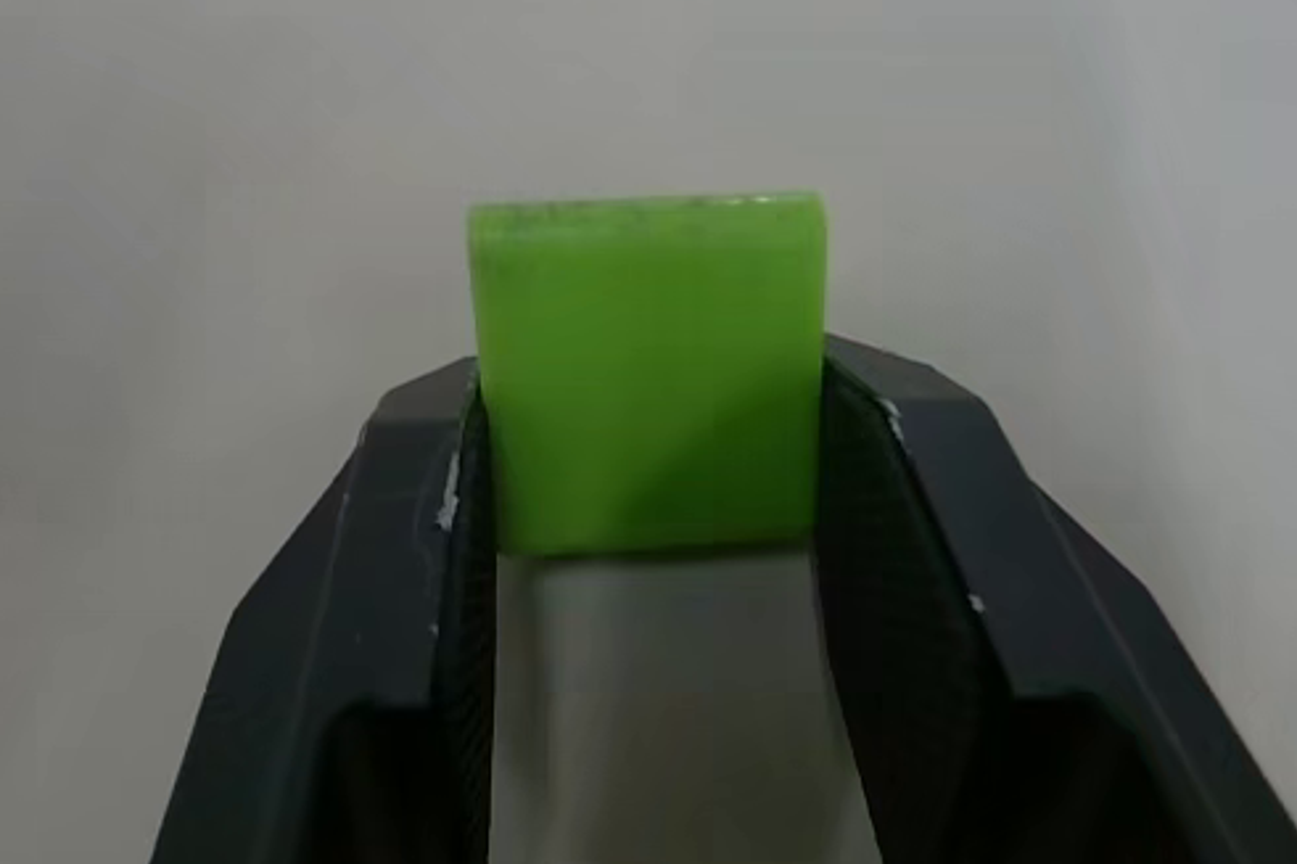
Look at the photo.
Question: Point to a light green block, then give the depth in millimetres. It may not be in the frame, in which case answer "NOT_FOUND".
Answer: <651, 371>, 86 mm

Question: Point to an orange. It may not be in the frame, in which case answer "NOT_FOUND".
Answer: NOT_FOUND

